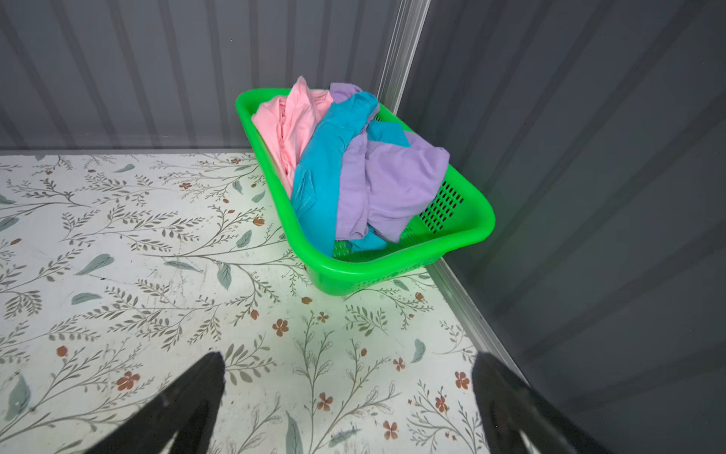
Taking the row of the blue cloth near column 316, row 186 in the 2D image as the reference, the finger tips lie below it.
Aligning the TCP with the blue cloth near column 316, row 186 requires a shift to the left.
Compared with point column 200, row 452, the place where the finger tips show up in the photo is higher.
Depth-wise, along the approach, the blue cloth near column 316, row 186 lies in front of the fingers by 25 centimetres.
